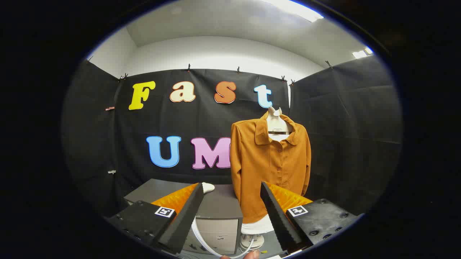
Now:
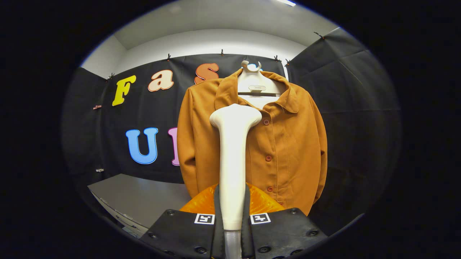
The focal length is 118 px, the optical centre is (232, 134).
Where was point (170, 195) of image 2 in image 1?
[212, 193]
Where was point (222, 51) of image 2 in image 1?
[238, 69]
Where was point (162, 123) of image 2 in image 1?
[184, 132]
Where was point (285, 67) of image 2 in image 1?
[289, 87]
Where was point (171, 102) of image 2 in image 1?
[194, 115]
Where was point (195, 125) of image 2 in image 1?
[242, 151]
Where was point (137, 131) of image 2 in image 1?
[159, 138]
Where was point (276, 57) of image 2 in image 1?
[283, 77]
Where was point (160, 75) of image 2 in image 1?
[181, 86]
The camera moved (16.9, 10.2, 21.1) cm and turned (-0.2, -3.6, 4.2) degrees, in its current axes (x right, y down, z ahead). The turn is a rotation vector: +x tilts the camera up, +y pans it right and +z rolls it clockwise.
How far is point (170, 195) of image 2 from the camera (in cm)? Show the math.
Match in image 1: (212, 193)
Lens distortion: too large to triangulate
Estimated depth ≈ 30.8 cm
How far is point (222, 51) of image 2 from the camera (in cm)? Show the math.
Match in image 1: (238, 69)
Lens distortion: too large to triangulate
Estimated depth ≈ 86.8 cm
